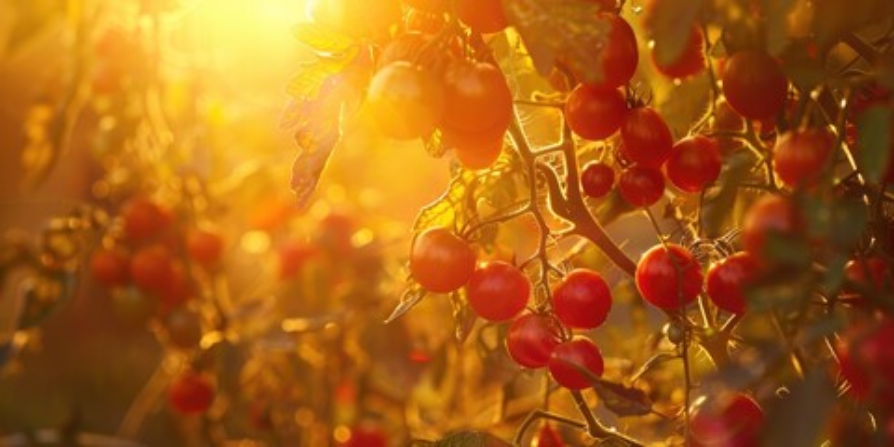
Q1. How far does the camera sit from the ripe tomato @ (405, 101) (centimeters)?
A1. Approx. 67.0 centimeters.

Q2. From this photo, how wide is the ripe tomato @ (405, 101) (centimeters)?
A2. Approx. 3.0 centimeters.

